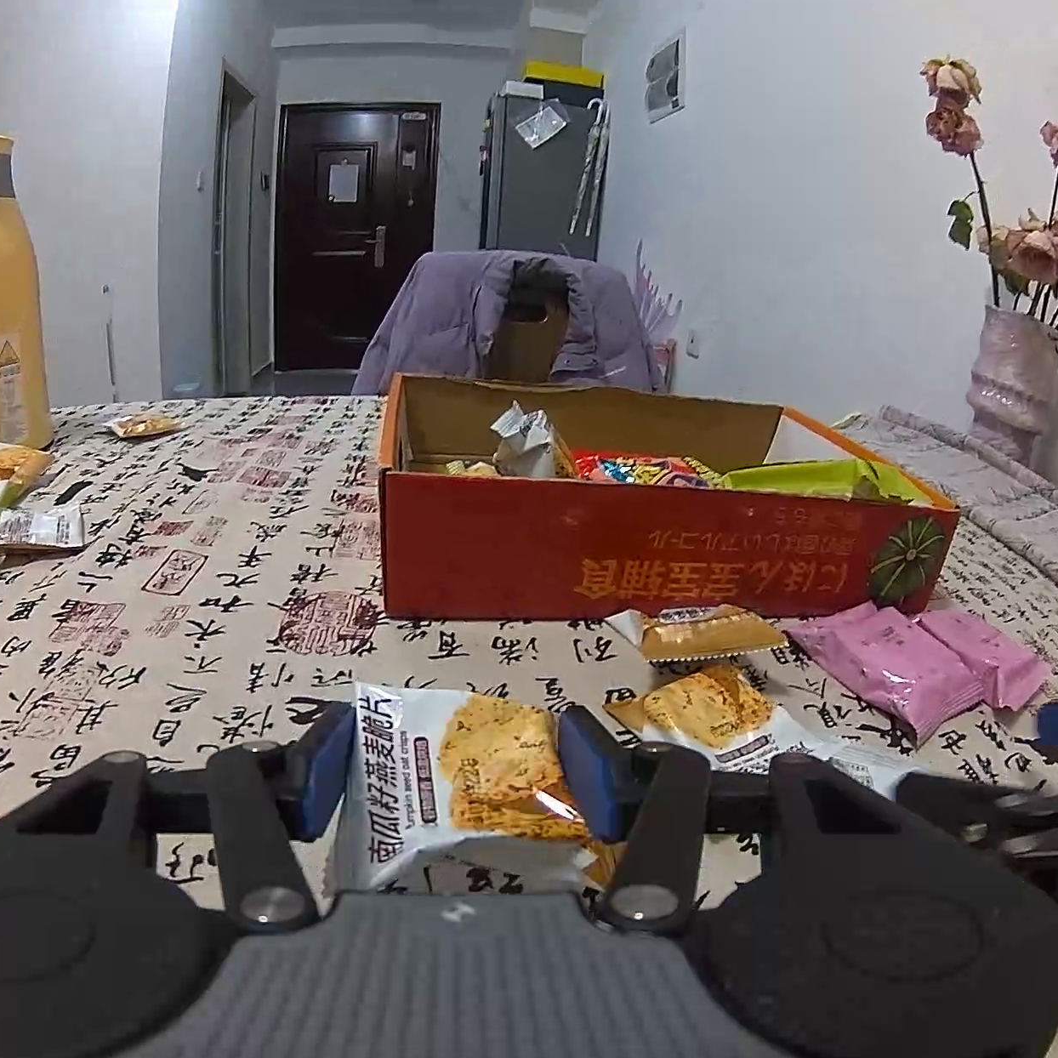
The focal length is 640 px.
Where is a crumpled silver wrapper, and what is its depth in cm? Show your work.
Position in the image: (526, 440)
Edges: (500, 439), (560, 439)
Span in the image = 560 - 500 = 60 px
True span ≈ 3.0 cm
Depth = focal length * true span / span in the image = 640 * 3.0 / 60 = 32.0 cm
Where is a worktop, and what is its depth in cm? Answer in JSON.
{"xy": [169, 610], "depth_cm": 28.5}
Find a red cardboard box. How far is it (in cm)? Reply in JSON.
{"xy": [637, 559], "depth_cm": 28.5}
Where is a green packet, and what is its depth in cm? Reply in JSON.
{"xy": [816, 478], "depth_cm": 30.6}
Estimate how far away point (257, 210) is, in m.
3.743
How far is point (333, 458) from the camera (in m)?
0.496
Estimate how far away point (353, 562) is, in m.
0.342
